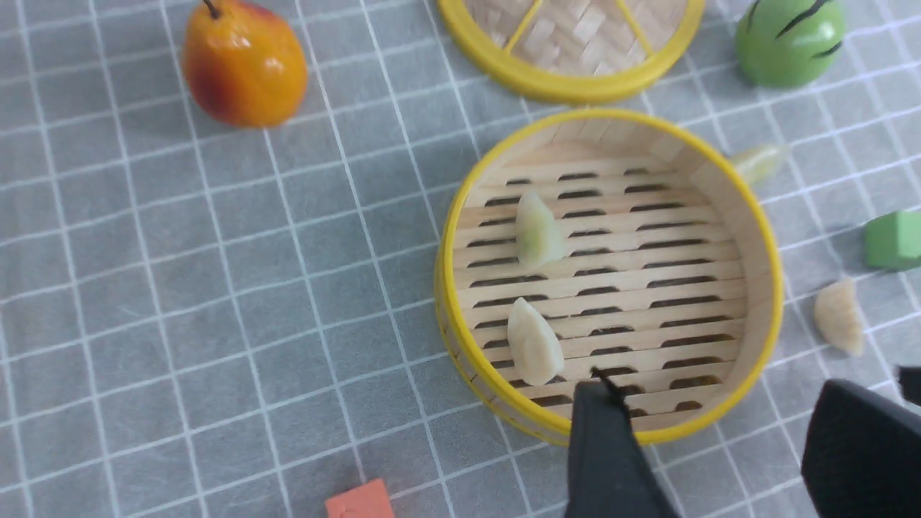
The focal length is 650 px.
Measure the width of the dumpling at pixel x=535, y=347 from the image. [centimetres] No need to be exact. Maybe 3 cm.
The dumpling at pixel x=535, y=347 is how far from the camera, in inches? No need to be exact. Around 16 in.
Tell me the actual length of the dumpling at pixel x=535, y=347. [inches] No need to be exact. around 2 in
